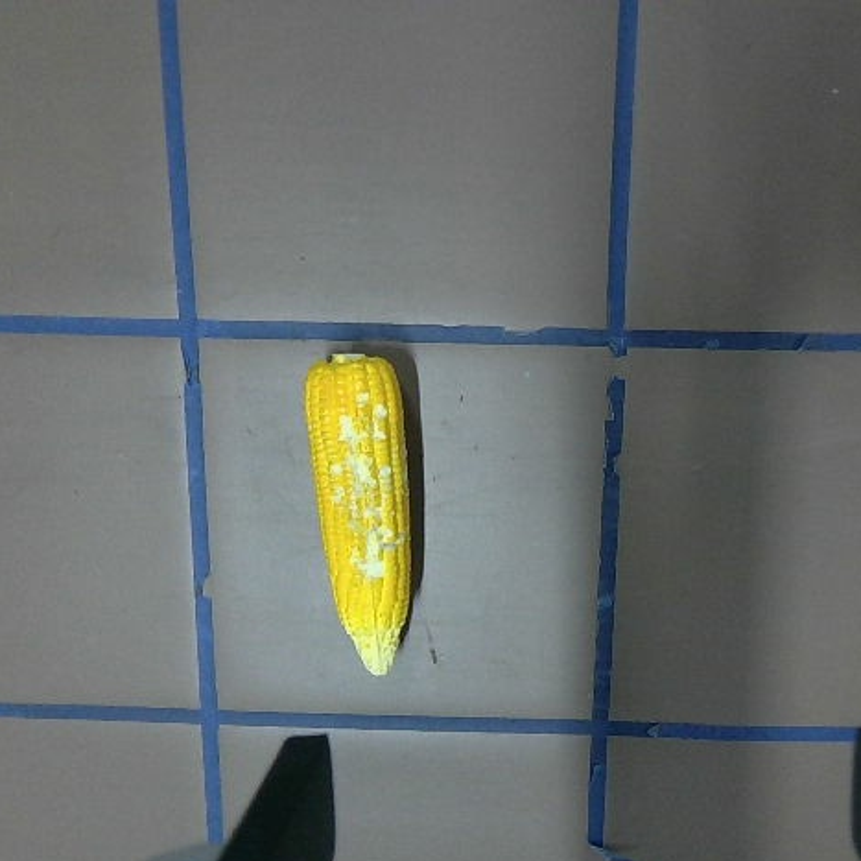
- Along whichever side is longest, how long is the corn at 353,391?
1) 30.7 centimeters 2) 6.3 centimeters 3) 18.1 centimeters 4) 10.7 centimeters
- 3
- Looking at the corn at 353,391, how wide is it?
1) 3.2 centimeters 2) 4.8 centimeters
- 2
- How far away does the corn at 353,391 sit from the point where this was shot?
1) 43.6 centimeters 2) 27.4 centimeters 3) 110.6 centimeters 4) 69.5 centimeters
- 1
